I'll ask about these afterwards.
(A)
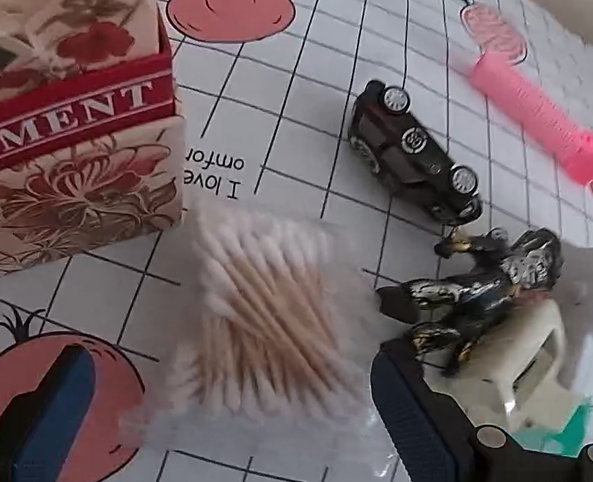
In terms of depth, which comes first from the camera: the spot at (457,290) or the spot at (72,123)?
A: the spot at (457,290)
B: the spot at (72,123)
B: the spot at (72,123)
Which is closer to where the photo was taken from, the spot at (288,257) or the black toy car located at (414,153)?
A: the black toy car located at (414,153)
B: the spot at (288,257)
B: the spot at (288,257)
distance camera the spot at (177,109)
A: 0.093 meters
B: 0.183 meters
A: 0.093 meters
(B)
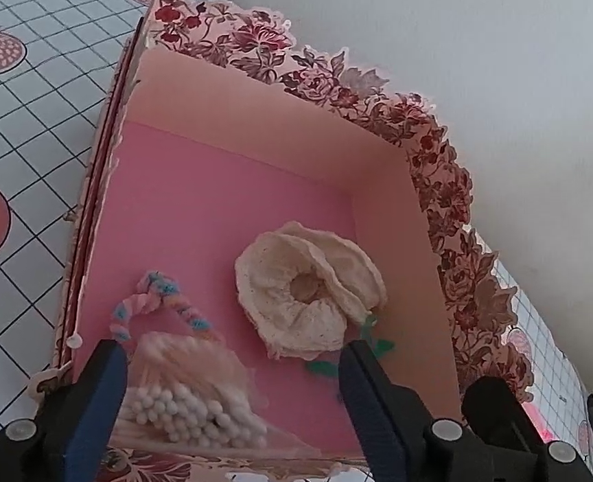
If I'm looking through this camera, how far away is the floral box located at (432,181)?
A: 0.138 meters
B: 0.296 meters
B: 0.296 meters
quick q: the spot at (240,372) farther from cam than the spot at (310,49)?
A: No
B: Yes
A: No
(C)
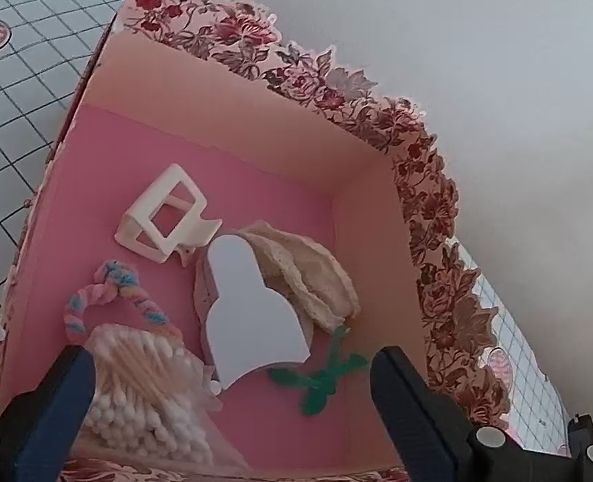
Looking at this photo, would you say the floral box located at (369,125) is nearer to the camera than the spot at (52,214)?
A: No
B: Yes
A: No
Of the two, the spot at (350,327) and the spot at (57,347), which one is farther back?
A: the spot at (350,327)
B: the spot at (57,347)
A: the spot at (350,327)
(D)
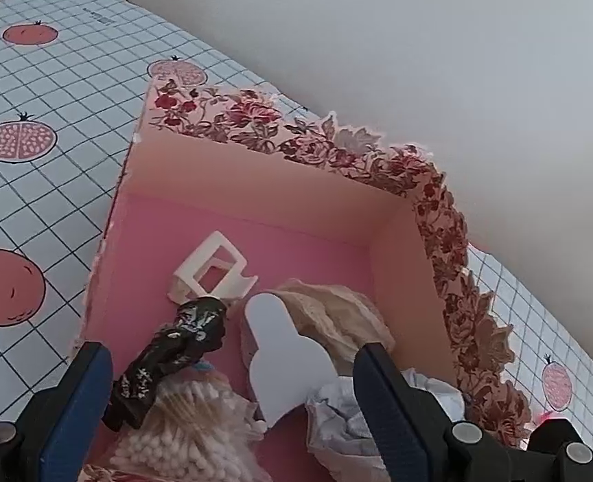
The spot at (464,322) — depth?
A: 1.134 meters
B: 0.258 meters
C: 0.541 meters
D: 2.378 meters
B: 0.258 meters
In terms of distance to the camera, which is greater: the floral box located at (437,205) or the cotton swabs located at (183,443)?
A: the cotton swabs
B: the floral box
B: the floral box
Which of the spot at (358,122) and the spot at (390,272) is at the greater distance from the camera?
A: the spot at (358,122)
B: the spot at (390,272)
A: the spot at (358,122)
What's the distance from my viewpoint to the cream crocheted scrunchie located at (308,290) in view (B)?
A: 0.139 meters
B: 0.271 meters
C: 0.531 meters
B: 0.271 meters
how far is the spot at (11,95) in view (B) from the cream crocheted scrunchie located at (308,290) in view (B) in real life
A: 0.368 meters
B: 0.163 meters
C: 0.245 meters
C: 0.245 meters
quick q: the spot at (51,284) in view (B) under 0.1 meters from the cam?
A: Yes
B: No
B: No
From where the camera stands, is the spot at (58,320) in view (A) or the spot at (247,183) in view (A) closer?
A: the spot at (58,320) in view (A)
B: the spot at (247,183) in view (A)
A: the spot at (58,320) in view (A)
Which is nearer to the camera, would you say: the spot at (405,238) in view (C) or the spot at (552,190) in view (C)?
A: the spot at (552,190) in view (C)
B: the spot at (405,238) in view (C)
B: the spot at (405,238) in view (C)
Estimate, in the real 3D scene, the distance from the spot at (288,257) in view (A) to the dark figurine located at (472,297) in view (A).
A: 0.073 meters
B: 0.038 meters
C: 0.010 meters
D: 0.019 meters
A: 0.073 meters
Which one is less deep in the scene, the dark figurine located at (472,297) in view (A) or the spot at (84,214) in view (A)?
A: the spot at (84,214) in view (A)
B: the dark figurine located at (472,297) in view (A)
A: the spot at (84,214) in view (A)
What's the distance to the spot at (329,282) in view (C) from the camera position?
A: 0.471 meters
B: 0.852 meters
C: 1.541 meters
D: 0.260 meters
D: 0.260 meters
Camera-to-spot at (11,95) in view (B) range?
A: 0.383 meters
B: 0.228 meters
B: 0.228 meters
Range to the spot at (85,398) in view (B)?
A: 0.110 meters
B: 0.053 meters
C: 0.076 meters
C: 0.076 meters
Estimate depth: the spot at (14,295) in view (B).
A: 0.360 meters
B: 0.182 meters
B: 0.182 meters
